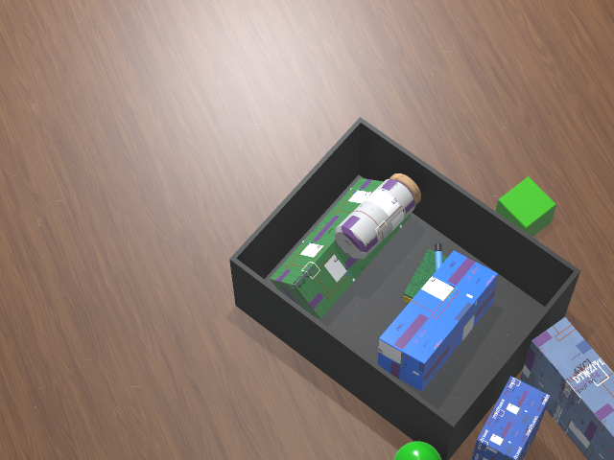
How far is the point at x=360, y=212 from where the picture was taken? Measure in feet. In camera coordinates, the point at x=360, y=212 has a depth of 7.7 ft.
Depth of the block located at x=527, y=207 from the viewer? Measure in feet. From the viewpoint of this photo, the block located at x=527, y=207 is 8.0 ft away.
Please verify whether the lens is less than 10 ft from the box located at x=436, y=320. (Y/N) Y.
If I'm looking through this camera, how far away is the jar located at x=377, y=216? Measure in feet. The camera sees the jar located at x=377, y=216 at a depth of 7.6 ft.
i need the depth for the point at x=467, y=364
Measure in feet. The point at x=467, y=364 is at a depth of 7.8 ft.
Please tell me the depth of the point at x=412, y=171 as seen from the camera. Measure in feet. The point at x=412, y=171 lies at roughly 7.8 ft from the camera.
